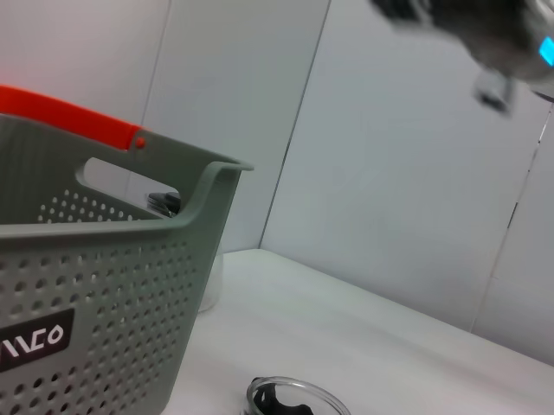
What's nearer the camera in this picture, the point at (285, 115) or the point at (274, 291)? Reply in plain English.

The point at (274, 291), I think.

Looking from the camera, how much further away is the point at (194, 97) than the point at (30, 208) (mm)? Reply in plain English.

Something like 220 mm.

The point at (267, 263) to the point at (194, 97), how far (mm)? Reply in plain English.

I get 334 mm.

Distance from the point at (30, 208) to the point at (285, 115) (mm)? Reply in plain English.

Roughly 535 mm.

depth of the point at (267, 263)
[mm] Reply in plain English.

Roughly 905 mm from the viewpoint.

